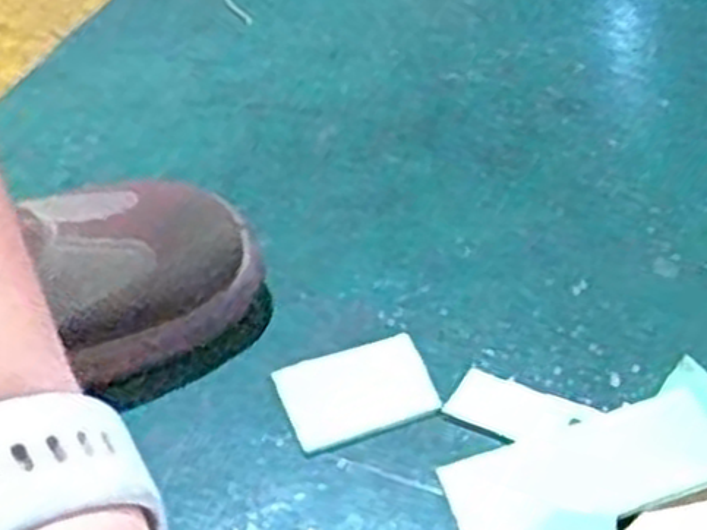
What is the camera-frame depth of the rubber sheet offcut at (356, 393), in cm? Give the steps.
Edge pixels: (286, 415), (426, 367)
Physical size parallel to the image plane ≈ 5.6 cm
Size in the image = √((426 − 286)² + (415 − 367)²) = 148 px
Focal length ≈ 1090 px
Distance = focal length × physical size ÷ size in the image = 1090 × 5.6 ÷ 148 = 41.2 cm
